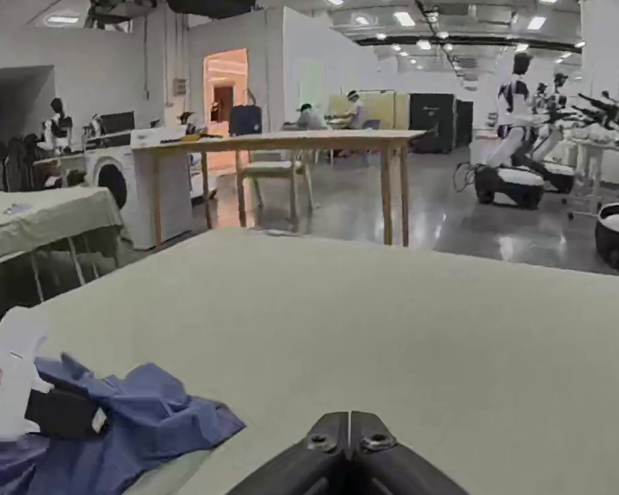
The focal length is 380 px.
Operator: Seen from the camera, which is farther off, the spot at pixel [579, 125] or the spot at pixel [201, 69]?
Robot: spot at pixel [201, 69]
Operator: Identify the one closer to the camera: the spot at pixel [507, 112] or the spot at pixel [259, 19].
Robot: spot at pixel [507, 112]
Operator: Distance of the spot at pixel [423, 70] from the lens (meters)?
Robot: 7.26
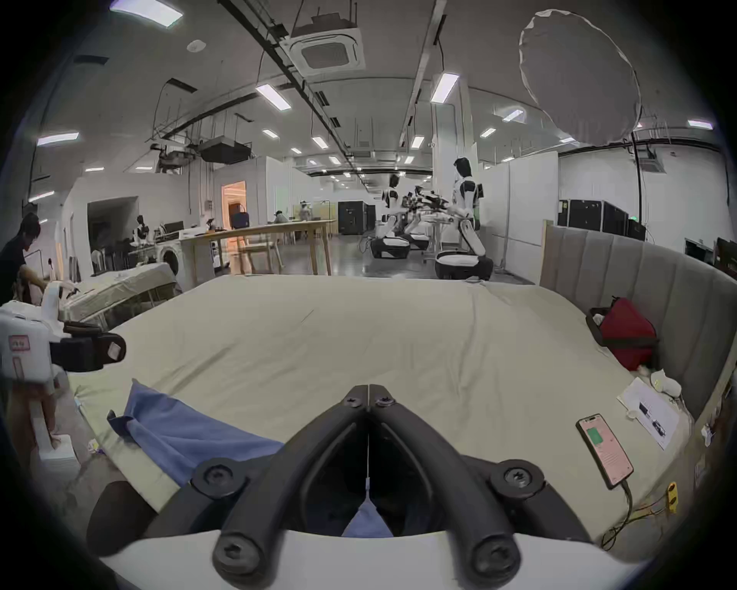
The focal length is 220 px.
Operator: Seen from the camera, which is farther off, the spot at pixel [385, 247] or the spot at pixel [539, 401]?
Robot: spot at pixel [385, 247]
Operator: Identify the one closer to the camera: the spot at pixel [539, 205] or the spot at pixel [317, 336].
Robot: spot at pixel [317, 336]
Operator: Distance of the spot at pixel [353, 193] from the lens (meters)?
Robot: 7.61
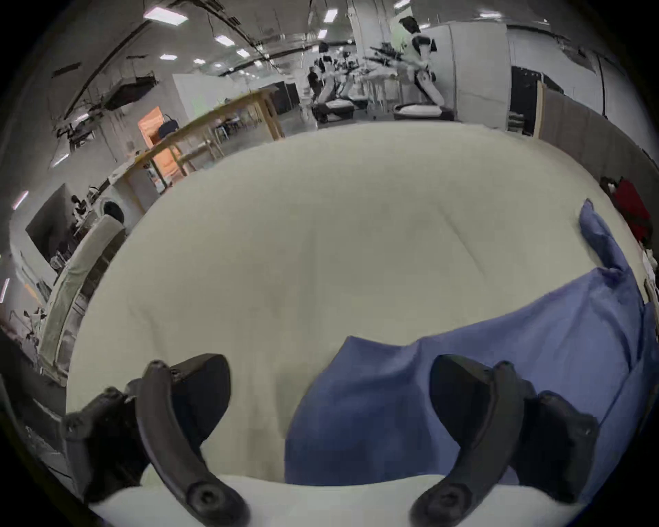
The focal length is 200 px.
Operator: Seen from the camera, which is farther off, the spot at pixel [233, 219] or the spot at pixel [307, 216]?
Robot: spot at pixel [233, 219]
Operator: Identify the one closer to the camera: the spot at pixel [200, 298] or the spot at pixel [234, 193].
Robot: spot at pixel [200, 298]
Operator: Distance of the spot at pixel [313, 185] from the lens (meters)?
Robot: 0.33
